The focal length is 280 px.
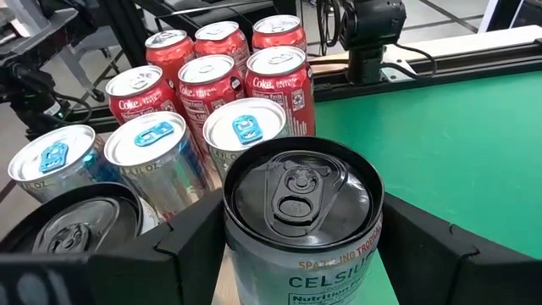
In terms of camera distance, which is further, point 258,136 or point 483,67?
point 483,67

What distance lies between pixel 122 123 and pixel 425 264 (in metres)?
0.270

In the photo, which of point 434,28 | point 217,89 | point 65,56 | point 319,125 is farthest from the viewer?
point 434,28

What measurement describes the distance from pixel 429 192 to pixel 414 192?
0.056 ft

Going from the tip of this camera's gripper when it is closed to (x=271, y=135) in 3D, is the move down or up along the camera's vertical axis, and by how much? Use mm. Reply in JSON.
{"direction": "up", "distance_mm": 29}

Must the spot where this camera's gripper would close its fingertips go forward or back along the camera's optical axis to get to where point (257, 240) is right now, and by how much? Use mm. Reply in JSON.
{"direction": "back", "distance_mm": 31}

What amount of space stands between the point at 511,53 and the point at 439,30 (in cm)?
249.2

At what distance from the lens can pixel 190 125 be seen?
28.2cm

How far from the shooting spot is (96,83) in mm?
2547

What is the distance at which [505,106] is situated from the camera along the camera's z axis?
0.416 metres

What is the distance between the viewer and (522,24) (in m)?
1.838

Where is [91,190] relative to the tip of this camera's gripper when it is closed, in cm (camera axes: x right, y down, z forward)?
(-8.8, -0.3, 0.5)

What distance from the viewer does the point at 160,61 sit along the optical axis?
1.056 feet

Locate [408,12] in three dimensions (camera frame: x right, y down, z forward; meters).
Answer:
(1.456, -1.538, 2.953)

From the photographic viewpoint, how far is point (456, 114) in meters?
0.416

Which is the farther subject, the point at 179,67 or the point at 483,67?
the point at 483,67

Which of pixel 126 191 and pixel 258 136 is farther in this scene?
pixel 258 136

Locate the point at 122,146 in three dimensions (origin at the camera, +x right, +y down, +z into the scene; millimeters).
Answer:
(-94, -5, 169)

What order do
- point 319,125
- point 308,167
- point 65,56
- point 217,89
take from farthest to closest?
point 65,56
point 319,125
point 217,89
point 308,167

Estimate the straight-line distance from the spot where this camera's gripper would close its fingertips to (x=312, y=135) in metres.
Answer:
0.186

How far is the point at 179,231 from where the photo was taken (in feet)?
0.225

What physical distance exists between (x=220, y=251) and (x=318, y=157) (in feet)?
0.158

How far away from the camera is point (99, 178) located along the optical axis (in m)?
0.177

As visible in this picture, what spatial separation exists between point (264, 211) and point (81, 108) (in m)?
0.615

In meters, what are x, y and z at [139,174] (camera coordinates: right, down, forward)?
(-0.079, 0.012, 0.160)

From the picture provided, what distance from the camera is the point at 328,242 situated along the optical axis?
0.253 feet

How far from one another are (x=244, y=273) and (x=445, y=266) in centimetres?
5.6
